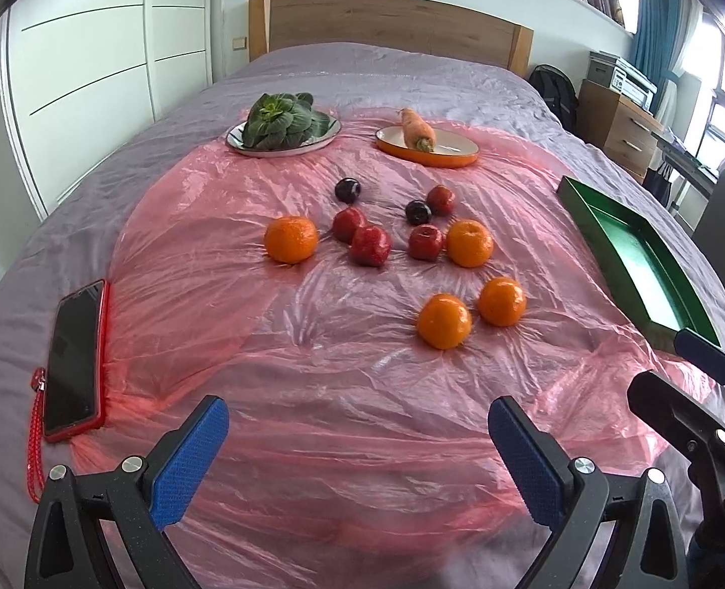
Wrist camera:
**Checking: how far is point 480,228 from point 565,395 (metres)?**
The estimated distance from point 565,395 to point 480,228 is 0.161 metres.

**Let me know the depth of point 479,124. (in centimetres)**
From the viewpoint of this photo, point 479,124 is 63.4 centimetres away.

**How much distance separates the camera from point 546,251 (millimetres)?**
Point 546,251 sits 269 millimetres from the camera.

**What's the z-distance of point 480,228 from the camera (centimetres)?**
Relative to the camera, point 480,228 sits at a depth of 26.2 centimetres.

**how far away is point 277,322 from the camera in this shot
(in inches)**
From the lens, point 277,322 is about 8.0 inches away.

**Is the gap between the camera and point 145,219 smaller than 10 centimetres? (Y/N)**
N

